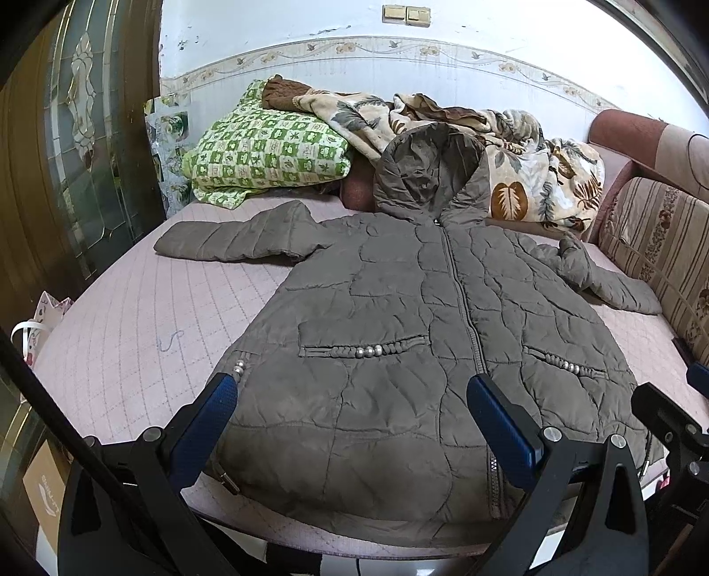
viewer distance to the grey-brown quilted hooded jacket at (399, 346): 28.0 cm.
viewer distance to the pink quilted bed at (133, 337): 30.7 cm.
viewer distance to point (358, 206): 73.8 cm.
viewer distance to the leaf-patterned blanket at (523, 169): 60.6 cm.
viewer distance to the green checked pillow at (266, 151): 61.4 cm.
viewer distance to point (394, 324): 30.5 cm.
